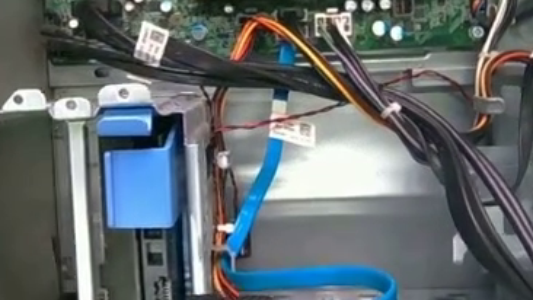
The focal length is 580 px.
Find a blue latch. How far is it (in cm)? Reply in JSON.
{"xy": [141, 143], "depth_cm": 19.6}
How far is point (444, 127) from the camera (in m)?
0.257
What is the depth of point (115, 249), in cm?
19.8
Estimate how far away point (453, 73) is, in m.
0.317
